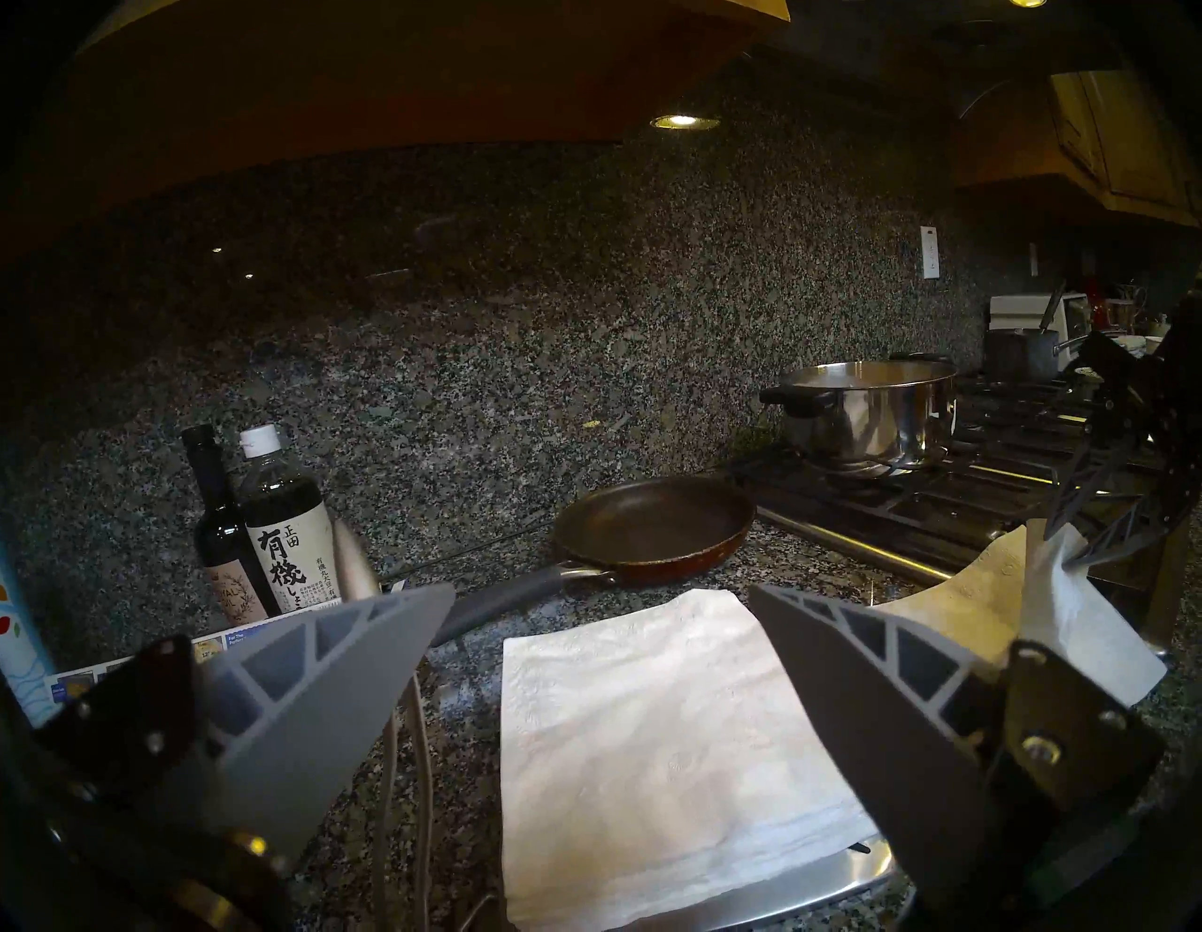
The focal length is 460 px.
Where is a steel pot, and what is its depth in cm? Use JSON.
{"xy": [865, 410], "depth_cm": 46.6}
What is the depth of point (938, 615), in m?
0.287
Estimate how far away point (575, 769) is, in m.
0.200
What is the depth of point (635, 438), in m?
0.625
